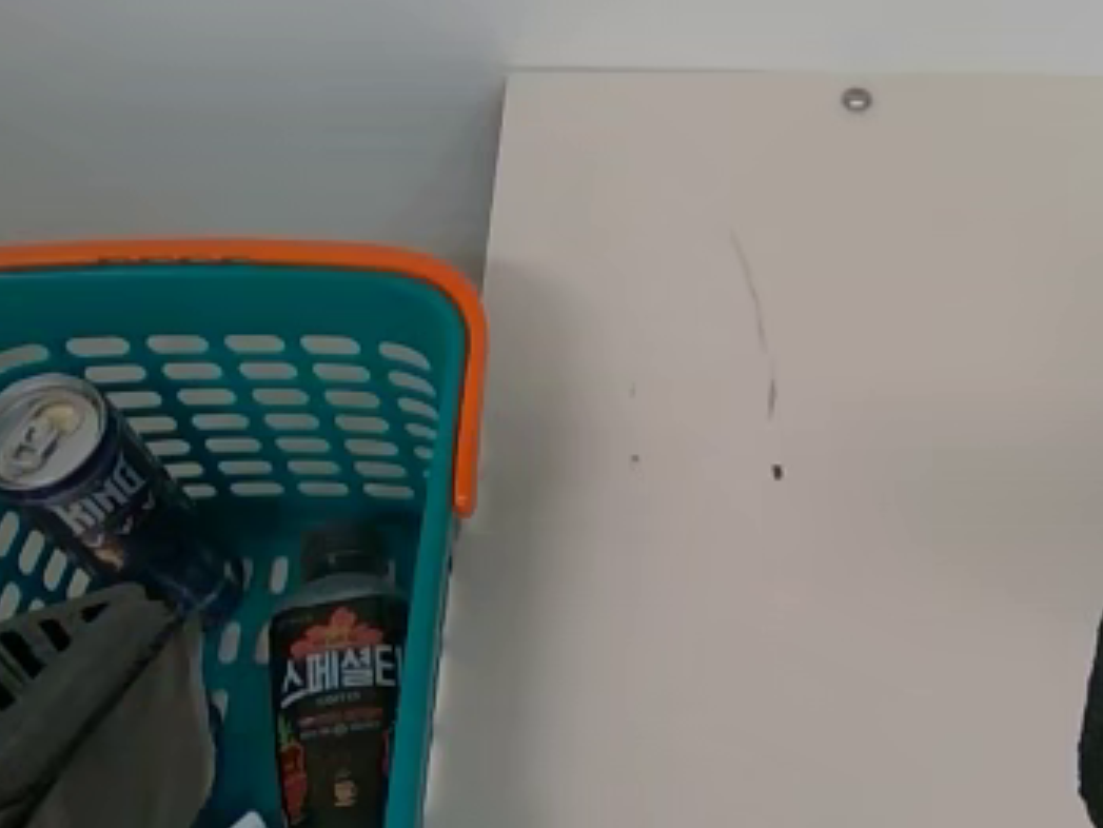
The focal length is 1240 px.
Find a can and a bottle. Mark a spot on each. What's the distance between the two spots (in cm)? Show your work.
Can: at (58, 453), depth ≈ 48.9 cm
Bottle: at (339, 627), depth ≈ 54.3 cm
Difference in the image plane ≈ 12.1 cm
Depth difference = 54.3 - 48.9 = 5.4 cm
Total distance = √(difference in the image plane² + depth difference²) = √(12.1² + 5.4²) = 13.3 cm
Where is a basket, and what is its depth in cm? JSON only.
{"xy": [298, 374], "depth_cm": 54.8}
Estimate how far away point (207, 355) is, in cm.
53.7
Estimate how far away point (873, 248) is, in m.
0.55
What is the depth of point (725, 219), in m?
0.56
